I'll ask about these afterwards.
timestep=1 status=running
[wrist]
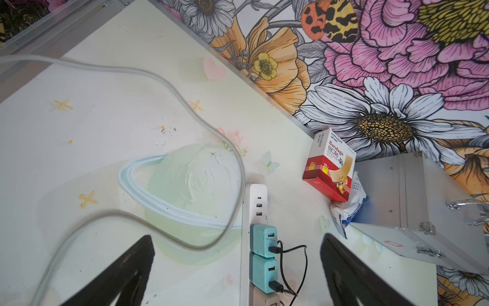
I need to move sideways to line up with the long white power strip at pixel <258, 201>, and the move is 1.5 inches to the right.
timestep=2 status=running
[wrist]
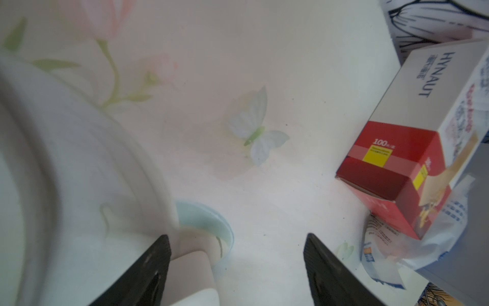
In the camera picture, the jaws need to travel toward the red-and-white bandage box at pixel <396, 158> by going up.
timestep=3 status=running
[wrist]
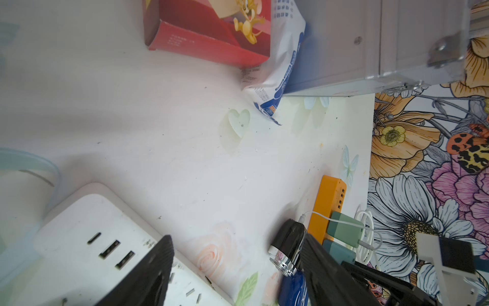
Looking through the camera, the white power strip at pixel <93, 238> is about 4.4 inches away.
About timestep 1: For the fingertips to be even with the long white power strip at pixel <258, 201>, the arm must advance 7.6 inches.
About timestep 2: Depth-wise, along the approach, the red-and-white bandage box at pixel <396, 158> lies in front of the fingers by 1.9 inches.
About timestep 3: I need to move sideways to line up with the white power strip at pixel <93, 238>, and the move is 3.8 inches to the left.
